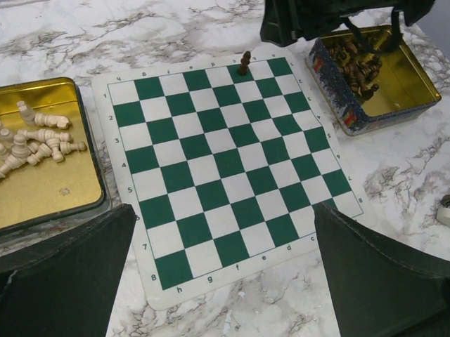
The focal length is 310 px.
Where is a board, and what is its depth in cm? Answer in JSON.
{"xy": [226, 154], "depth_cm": 43.4}
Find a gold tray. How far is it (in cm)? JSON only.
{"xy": [48, 191], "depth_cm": 36.2}
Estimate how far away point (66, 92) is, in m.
0.392
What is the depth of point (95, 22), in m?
0.479
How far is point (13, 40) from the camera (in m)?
0.435
